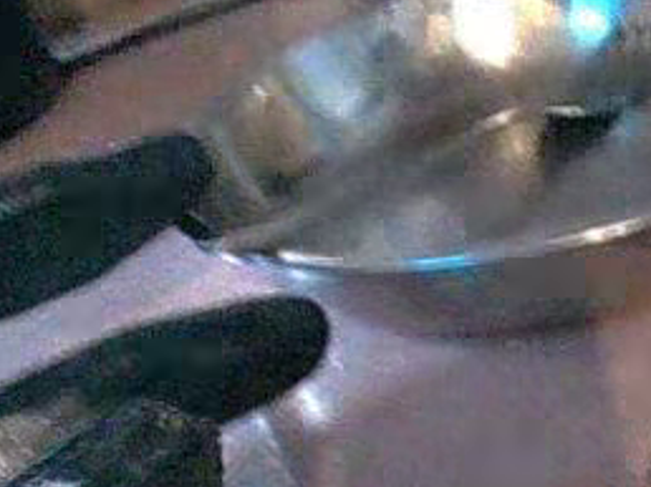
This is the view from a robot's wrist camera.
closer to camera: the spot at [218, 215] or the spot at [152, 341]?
the spot at [152, 341]

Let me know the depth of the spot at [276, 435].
20.4 cm

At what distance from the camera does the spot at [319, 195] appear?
28.1 cm

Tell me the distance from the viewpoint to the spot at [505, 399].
18.9 cm

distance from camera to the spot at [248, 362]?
17.7 cm

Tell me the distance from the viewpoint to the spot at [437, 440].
18.6 cm

